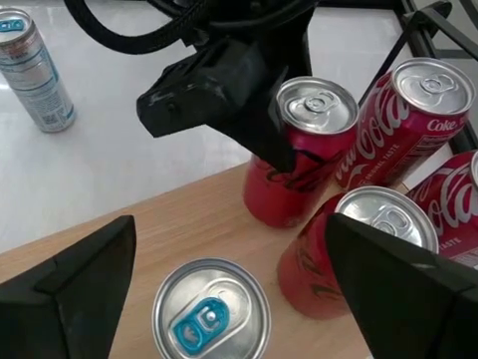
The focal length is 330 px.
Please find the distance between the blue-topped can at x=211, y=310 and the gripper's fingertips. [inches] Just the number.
2.0
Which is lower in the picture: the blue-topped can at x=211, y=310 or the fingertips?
The blue-topped can at x=211, y=310.
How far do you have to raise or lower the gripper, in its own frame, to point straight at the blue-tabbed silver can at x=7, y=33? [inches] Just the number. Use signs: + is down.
-3.0
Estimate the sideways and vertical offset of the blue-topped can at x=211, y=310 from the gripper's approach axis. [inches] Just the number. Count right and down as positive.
[-0.2, 1.9]
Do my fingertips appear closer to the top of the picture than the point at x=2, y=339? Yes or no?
Yes.
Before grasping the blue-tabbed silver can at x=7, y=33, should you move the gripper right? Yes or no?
No.
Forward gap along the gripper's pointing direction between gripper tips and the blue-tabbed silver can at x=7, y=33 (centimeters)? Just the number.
23.3
